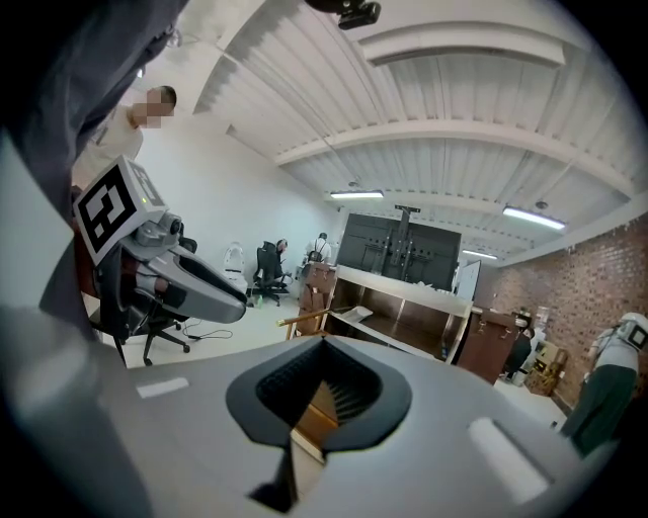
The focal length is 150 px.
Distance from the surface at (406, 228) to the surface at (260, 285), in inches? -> about 94.9 inches
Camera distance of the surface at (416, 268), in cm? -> about 131.9 centimeters
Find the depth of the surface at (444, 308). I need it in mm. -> about 560 millimeters
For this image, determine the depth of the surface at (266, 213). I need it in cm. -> about 274.2 centimeters
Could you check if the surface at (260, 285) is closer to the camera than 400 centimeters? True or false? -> true
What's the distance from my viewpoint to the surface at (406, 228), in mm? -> about 1323 millimeters
